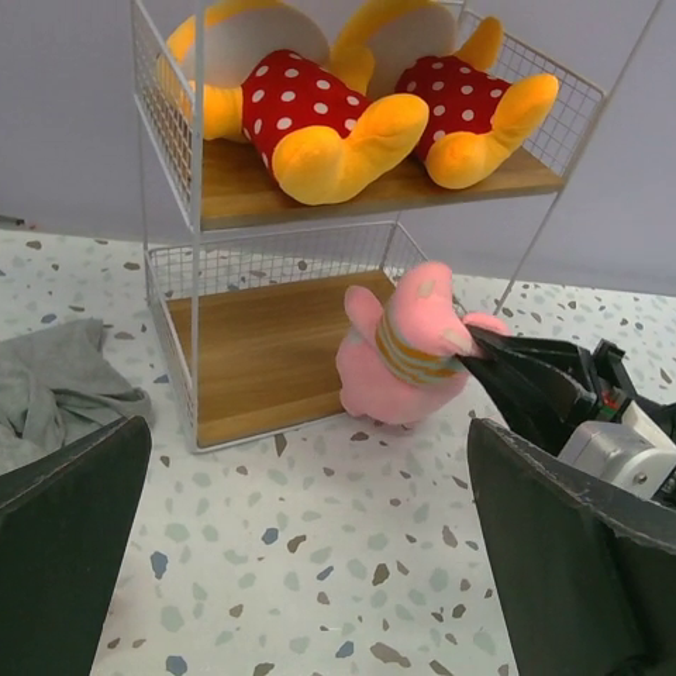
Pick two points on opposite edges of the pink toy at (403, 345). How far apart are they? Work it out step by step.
True size ≈ 13.2 cm
Endpoints: (348, 289), (454, 396)
Apparent size = √((454 − 348)² + (396 − 289)²) = 151 px
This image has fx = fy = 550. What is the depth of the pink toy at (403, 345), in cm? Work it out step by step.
Distance = focal length × true size ÷ apparent size = 550 × 13.2 ÷ 151 = 48.1 cm
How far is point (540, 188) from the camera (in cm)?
42.4
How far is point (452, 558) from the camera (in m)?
0.467
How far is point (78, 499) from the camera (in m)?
0.106
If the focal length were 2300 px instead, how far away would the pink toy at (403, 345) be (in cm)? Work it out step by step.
Distance = focal length × true size ÷ apparent size = 2300 × 13.2 ÷ 151 = 201.1 cm
